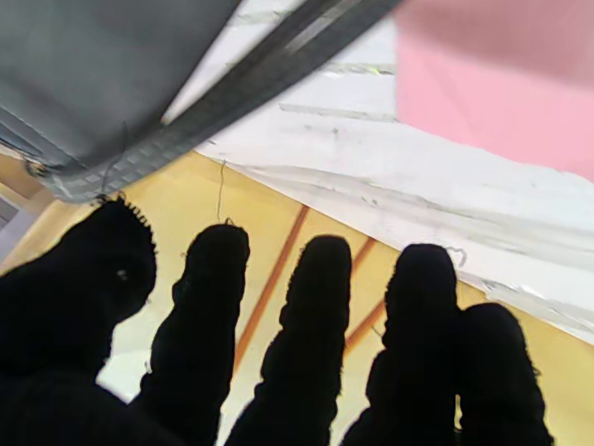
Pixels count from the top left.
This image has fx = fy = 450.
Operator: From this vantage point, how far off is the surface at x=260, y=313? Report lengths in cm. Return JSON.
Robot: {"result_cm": 50.5}
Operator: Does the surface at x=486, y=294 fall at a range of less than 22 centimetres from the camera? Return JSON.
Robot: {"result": false}
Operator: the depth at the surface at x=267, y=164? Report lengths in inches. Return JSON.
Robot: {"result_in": 20.1}
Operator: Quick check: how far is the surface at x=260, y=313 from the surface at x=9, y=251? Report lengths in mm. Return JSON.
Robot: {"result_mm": 347}
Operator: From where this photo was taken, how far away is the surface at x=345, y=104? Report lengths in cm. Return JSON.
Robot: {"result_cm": 34.0}
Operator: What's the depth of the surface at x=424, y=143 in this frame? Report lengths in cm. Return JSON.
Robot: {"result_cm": 33.0}
